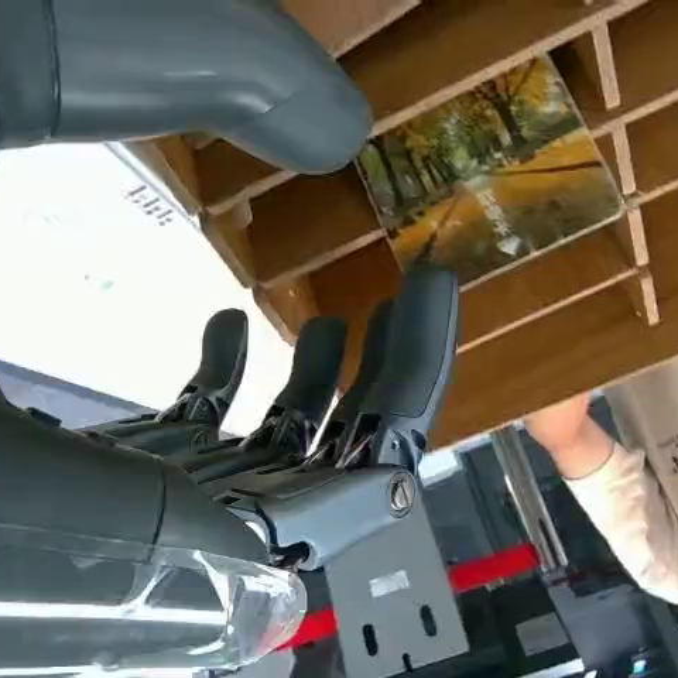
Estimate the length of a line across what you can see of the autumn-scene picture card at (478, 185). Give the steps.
True size: about 5.6 cm
Edges: (384, 232), (588, 131)
Apparent size = sqrt((588 - 384)^2 + (232 - 131)^2) = 228 px
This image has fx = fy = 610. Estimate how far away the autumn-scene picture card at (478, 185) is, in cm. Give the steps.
Distance from the camera = focal length * true size / apparent size = 610 * 5.6 / 228 = 15.0 cm
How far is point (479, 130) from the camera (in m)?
0.156
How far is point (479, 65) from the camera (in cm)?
14.0
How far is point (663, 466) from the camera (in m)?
0.815
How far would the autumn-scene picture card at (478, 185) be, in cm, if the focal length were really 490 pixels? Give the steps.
Distance from the camera = focal length * true size / apparent size = 490 * 5.6 / 228 = 12.0 cm
